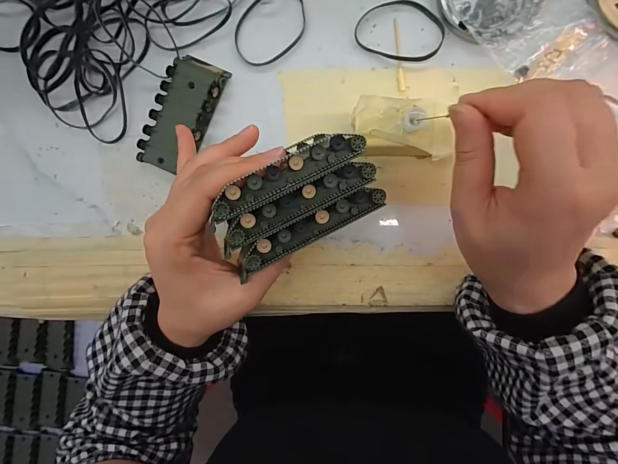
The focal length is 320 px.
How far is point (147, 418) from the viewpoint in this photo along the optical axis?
262 mm

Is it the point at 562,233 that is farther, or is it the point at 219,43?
the point at 219,43

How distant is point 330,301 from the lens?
0.271 meters

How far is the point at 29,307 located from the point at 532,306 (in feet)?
1.291

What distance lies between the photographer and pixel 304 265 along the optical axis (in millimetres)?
272

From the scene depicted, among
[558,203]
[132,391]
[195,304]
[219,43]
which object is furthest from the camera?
[219,43]

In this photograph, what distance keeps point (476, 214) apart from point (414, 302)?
0.114 m

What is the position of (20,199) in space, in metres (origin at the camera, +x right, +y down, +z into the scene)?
(-0.254, -0.029, 0.287)

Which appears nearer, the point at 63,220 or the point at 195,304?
the point at 195,304

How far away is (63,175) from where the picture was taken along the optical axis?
287 millimetres

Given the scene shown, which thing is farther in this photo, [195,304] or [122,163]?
[122,163]

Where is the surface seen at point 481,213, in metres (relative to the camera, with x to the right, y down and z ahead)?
(0.093, -0.010, 0.175)

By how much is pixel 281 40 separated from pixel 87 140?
187 mm

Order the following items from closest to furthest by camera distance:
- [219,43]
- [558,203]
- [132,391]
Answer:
[558,203] → [132,391] → [219,43]

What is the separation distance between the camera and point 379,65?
26.6 centimetres

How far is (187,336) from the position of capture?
0.215 meters

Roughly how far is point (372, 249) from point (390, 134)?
9.2 cm

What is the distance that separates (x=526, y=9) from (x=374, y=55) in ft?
0.387

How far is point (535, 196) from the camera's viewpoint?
0.147m

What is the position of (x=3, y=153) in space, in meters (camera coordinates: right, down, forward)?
(-0.269, -0.069, 0.287)

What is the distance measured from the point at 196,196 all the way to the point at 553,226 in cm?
17.2

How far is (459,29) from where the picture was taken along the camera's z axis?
25.6 cm

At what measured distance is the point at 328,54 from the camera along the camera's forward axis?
0.268 meters
